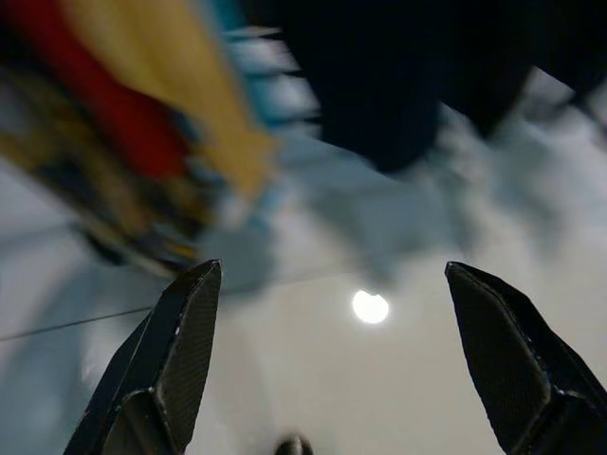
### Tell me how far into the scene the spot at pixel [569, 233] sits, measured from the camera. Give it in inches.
30.3 in.

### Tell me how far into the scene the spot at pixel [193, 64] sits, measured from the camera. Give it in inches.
9.6 in.

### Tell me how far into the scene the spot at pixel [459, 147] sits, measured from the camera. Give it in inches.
33.8 in.

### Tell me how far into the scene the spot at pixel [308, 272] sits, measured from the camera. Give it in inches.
30.7 in.

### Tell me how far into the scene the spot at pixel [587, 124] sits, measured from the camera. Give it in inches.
33.5 in.

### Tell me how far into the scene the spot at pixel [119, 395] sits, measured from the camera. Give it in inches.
2.5 in.

